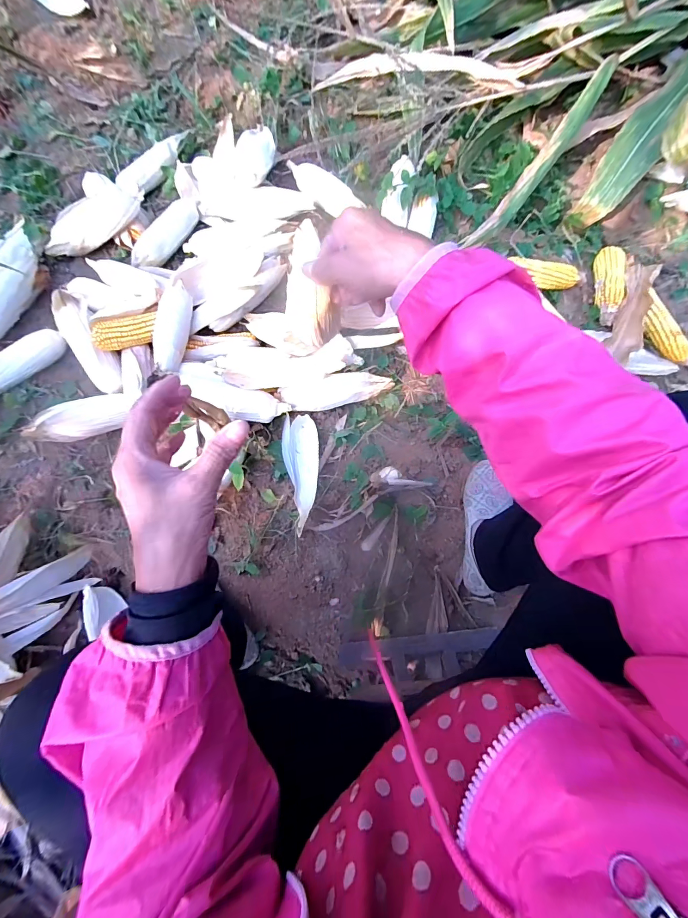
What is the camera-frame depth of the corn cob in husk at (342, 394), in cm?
70.8
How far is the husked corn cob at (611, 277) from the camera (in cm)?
74.8
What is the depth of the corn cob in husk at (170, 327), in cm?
67.7
